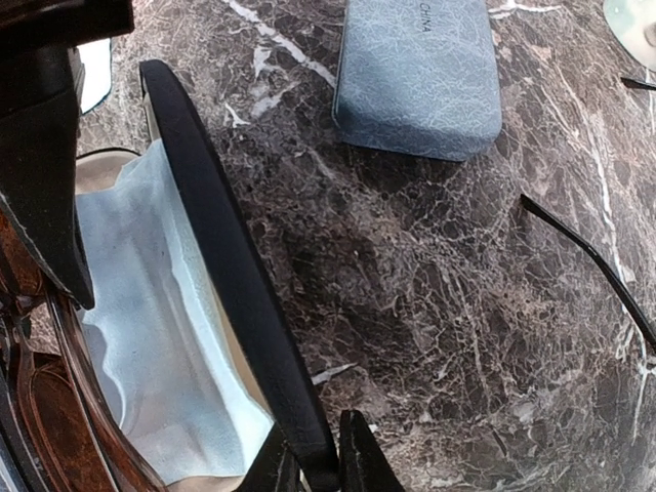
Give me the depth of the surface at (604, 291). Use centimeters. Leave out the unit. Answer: 14.1
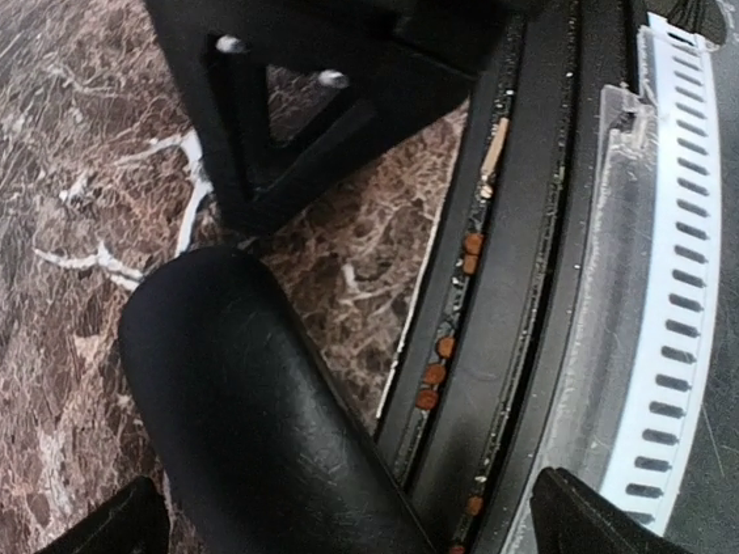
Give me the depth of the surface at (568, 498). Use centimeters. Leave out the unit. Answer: 8.0
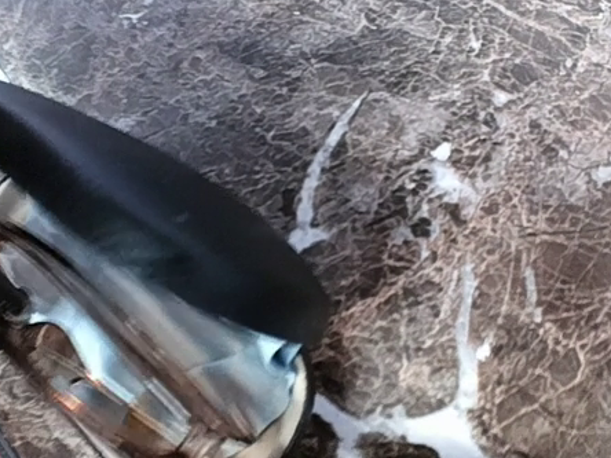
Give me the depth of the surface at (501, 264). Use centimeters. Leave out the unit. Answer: 11.4
